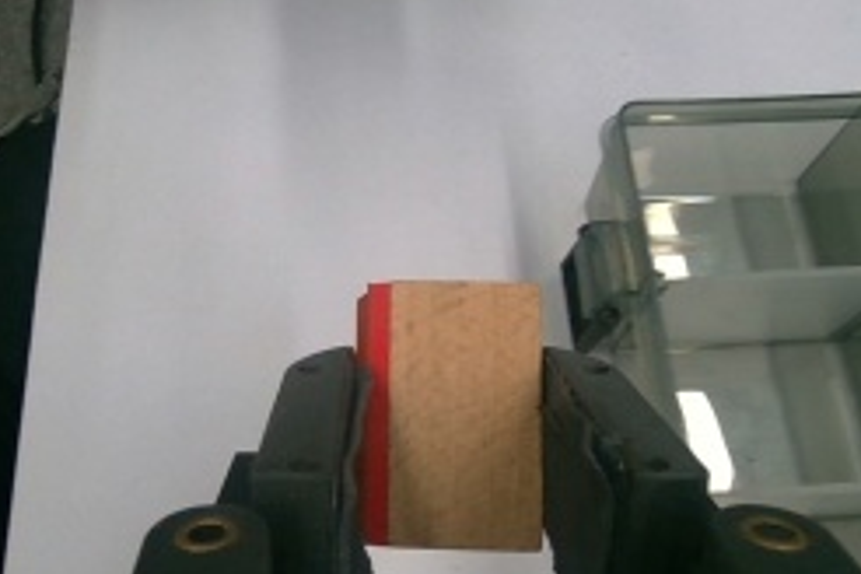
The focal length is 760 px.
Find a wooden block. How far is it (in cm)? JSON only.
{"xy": [449, 334], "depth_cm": 8.6}
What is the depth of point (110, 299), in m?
0.21
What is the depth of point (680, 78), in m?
0.24
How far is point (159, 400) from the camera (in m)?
0.20
